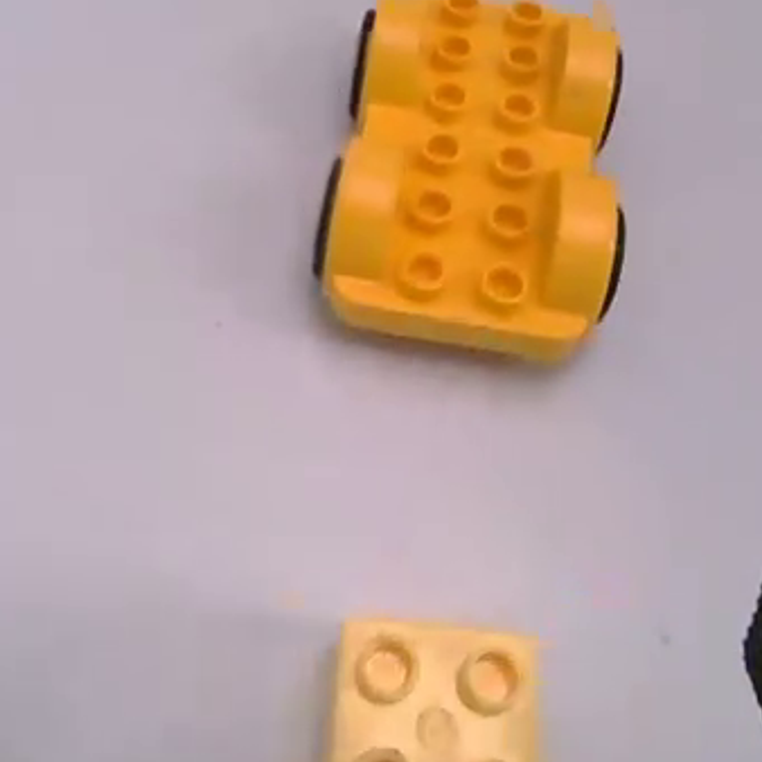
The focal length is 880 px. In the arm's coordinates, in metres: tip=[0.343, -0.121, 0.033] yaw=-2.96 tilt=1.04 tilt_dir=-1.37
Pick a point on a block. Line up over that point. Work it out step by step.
Block: pixel (436, 724)
Where the gripper would land: (337, 694)
Offset right in the image ≈ 0.015 m
Offset up in the image ≈ -0.005 m
Image right, in the arm's axes = (cos(yaw), sin(yaw)) = (cos(-2.96), sin(-2.96)) = (-0.984, -0.181)
Image up, in the arm's axes = (-sin(yaw), cos(yaw)) = (0.181, -0.984)
Move = offset right × image right + offset up × image up = 0.015 × (-0.984, -0.181) + (-0.005) × (0.181, -0.984) = (-0.016, 0.002) m
Goal = tip + move = (0.343, -0.121) + (-0.016, 0.002) = (0.327, -0.119) m
Distance to move = √((-0.016)² + 0.002²) = 0.016 m
Lined up to begin with (within 0.02 m)? 0.016 < 0.02, so yes
